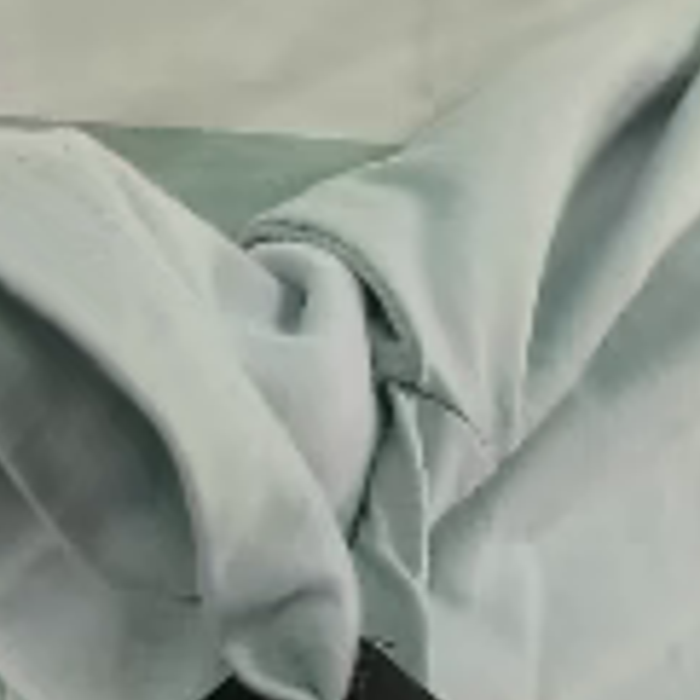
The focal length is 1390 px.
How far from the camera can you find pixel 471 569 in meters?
0.268

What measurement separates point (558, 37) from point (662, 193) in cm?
3.7

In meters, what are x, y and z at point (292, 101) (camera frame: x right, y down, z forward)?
(-0.010, -0.041, 0.234)

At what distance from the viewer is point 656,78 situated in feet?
0.950

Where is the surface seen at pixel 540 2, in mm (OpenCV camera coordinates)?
(37, -67, 276)

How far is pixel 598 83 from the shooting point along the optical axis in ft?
0.911

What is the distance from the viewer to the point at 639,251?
11.04 inches

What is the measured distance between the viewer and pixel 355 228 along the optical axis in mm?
229

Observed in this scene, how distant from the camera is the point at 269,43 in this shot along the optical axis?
0.751 ft

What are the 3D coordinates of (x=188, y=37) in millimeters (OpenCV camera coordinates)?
(-25, -48, 217)

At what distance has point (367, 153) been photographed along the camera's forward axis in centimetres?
24.8

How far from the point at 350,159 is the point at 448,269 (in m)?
0.027

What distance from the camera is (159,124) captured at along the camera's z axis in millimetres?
216

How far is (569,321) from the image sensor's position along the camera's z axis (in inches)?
10.72
